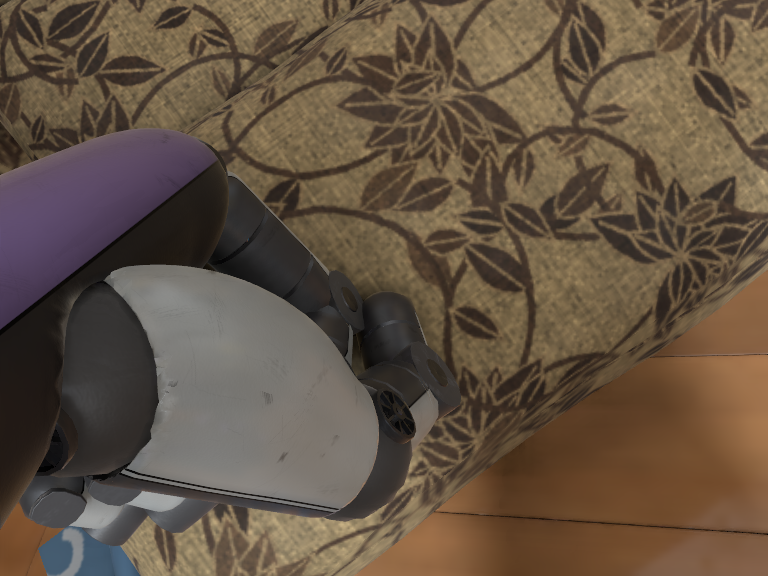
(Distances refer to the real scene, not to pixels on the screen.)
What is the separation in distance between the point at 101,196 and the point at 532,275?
0.20m

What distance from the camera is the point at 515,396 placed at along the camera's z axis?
29.7 centimetres

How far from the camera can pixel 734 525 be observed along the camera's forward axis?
45.5 cm

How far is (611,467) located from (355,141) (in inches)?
13.96

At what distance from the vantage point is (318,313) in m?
0.24

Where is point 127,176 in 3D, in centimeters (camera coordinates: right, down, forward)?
(-6.2, -2.7, 15.4)

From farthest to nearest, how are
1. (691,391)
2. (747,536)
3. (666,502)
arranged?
(691,391), (666,502), (747,536)

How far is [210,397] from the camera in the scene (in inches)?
5.04

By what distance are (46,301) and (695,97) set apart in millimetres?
290

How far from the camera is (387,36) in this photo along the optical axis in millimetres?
306

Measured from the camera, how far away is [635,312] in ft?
0.98

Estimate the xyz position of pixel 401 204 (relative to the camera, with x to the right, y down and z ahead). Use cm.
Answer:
(0.8, -3.9, 29.5)

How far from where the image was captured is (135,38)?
0.35 metres

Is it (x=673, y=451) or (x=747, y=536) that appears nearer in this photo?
(x=747, y=536)

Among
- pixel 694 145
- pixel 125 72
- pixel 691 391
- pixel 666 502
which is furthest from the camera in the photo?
pixel 691 391

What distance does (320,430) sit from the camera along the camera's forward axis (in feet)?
0.49

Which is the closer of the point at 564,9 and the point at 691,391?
the point at 564,9

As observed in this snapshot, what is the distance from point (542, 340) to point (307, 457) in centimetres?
17.2

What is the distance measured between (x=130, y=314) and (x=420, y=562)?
455 mm

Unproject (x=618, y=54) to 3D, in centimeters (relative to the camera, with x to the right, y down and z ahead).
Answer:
(11.0, -11.0, 29.9)

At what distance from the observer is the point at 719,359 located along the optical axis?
0.52 m

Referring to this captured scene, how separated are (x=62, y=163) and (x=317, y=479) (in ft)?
0.31
